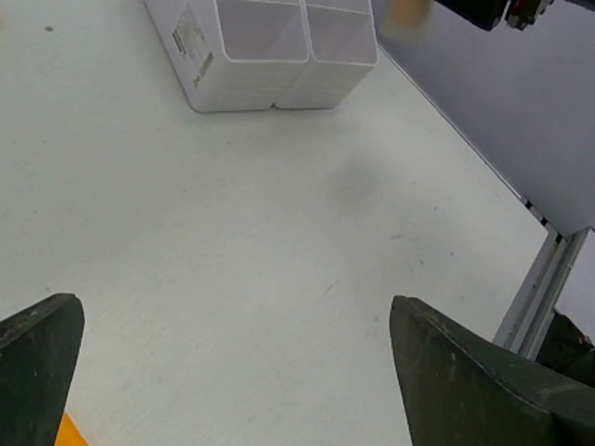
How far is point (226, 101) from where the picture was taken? 51.7cm.
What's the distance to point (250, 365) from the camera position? Estimated at 41.5cm.
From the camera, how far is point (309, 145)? The depth is 57.5cm.
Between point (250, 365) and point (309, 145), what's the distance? The distance is about 24.7cm.
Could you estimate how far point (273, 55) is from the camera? Point (273, 55) sits about 54.7cm away.
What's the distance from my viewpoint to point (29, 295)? Depth: 35.3cm.
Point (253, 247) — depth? It's 47.1cm away.
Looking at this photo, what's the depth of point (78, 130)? Approximately 43.6cm.
